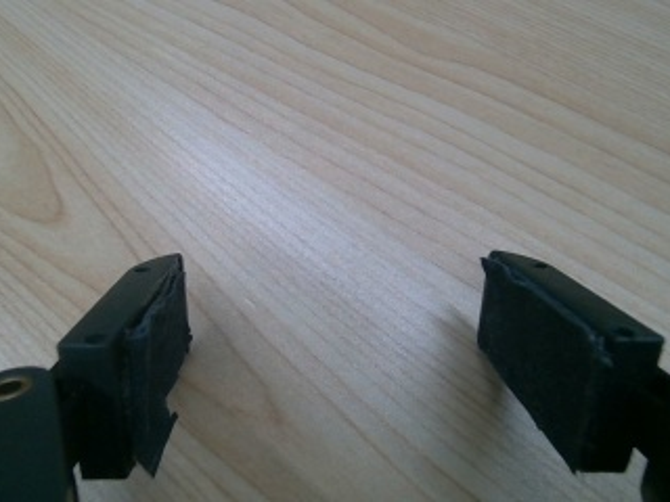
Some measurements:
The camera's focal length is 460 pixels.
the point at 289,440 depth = 10.3 centimetres.
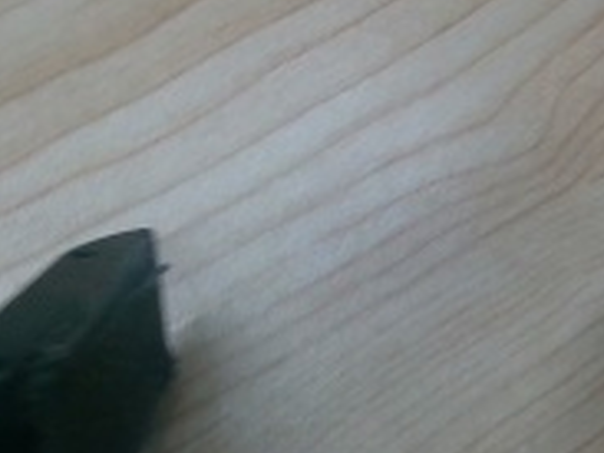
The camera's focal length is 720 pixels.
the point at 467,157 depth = 11.9 centimetres.
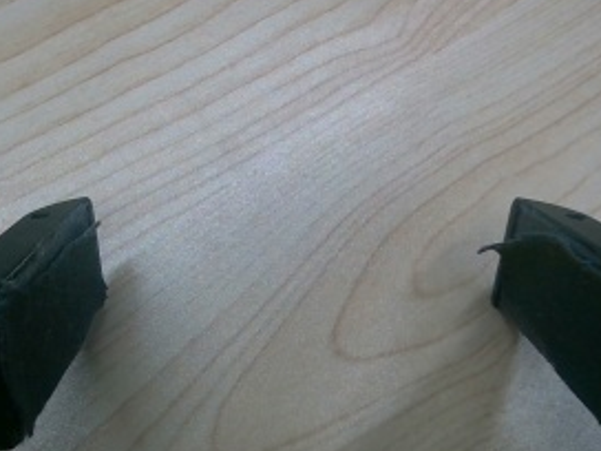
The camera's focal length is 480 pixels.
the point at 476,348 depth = 10.0 centimetres.
